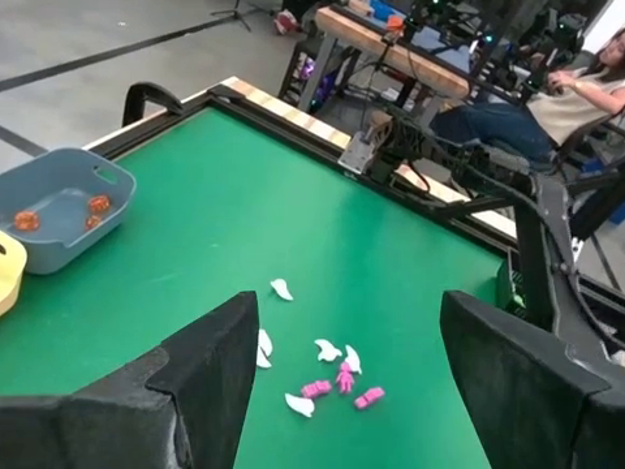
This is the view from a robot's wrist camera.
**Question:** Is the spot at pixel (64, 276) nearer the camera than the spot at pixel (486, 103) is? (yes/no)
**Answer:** Yes

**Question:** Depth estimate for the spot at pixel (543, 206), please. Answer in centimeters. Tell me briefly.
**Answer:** Approximately 44.7 cm.

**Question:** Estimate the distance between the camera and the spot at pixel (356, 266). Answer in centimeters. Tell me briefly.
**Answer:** About 63.9 cm.

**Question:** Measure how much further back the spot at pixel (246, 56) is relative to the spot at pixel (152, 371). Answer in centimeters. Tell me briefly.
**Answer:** Roughly 310.3 cm farther from the camera.

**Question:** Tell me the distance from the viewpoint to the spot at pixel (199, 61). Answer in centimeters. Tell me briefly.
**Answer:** 279.6 cm.

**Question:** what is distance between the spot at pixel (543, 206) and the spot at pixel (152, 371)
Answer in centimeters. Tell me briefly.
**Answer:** Somewhere around 47.1 cm.

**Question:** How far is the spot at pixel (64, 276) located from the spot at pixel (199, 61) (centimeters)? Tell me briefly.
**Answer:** Roughly 268.6 cm.

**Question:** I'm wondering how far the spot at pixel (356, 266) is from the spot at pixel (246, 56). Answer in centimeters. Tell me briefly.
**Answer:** Just about 293.4 cm.

